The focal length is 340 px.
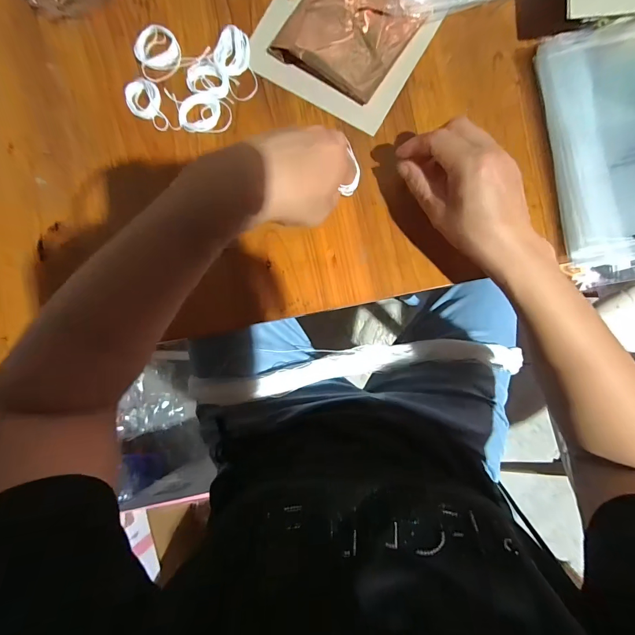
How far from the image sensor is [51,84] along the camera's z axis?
1.216ft

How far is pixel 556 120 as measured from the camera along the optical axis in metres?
0.311

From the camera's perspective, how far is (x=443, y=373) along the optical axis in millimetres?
497

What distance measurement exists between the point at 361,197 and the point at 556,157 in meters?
0.182

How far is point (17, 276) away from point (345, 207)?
1.165 feet

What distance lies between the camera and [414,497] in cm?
27.2

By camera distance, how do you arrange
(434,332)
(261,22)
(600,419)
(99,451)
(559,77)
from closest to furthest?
1. (99,451)
2. (600,419)
3. (559,77)
4. (261,22)
5. (434,332)

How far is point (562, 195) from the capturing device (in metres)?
0.311

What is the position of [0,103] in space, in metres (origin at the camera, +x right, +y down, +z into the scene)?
(-0.341, -0.231, 0.364)

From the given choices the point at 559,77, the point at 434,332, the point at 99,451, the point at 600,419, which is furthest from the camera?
the point at 434,332

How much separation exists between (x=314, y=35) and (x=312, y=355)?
0.365 metres

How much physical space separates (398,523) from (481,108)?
1.257 ft

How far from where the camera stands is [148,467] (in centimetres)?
108.0

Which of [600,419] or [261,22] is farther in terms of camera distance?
[261,22]

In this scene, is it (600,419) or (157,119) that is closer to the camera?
(600,419)

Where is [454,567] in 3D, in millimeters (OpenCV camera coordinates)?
(89, 163, 221)

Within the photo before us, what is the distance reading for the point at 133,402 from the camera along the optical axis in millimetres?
1102

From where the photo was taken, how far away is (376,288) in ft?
1.111

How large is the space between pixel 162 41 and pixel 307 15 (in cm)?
15.2

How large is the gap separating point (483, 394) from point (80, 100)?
1.995 feet

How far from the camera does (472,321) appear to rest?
1.661 ft

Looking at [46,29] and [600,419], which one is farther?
[46,29]

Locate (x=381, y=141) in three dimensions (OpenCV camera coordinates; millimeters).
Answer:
(65, -177, 341)
